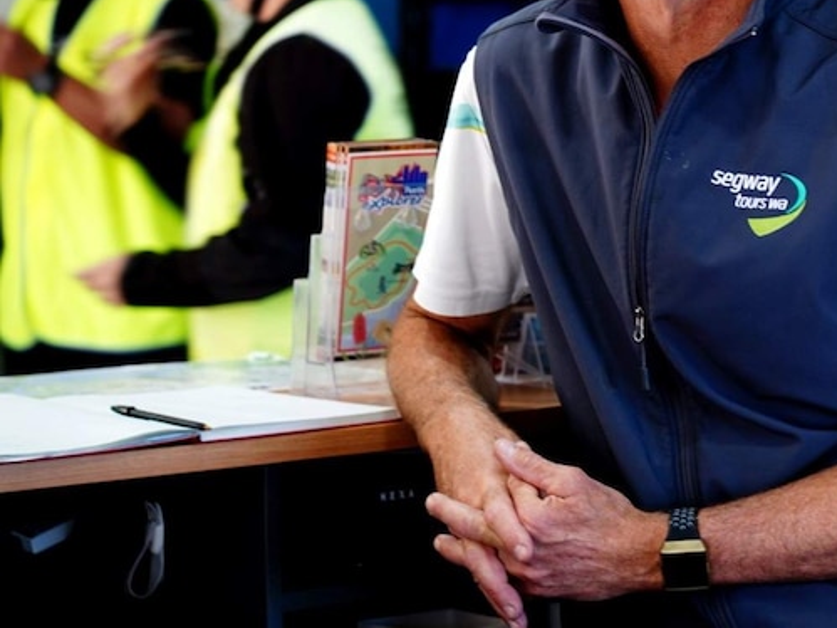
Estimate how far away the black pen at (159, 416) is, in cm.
271.1
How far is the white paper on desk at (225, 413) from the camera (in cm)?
278.3
